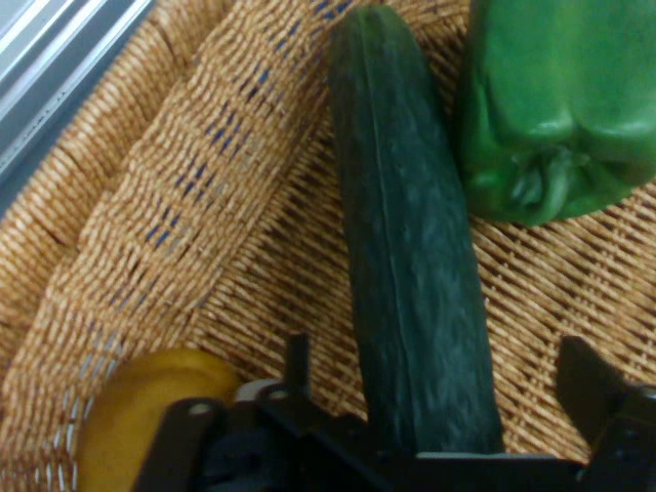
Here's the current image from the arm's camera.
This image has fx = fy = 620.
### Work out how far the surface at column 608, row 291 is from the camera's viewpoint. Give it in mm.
roughly 227 mm

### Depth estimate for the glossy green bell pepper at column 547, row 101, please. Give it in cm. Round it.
roughly 18 cm

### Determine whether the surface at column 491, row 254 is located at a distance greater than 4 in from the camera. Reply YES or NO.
YES

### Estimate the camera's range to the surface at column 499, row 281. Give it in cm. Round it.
roughly 23 cm

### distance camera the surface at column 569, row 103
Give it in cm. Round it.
roughly 18 cm

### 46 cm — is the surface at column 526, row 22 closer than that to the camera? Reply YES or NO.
YES

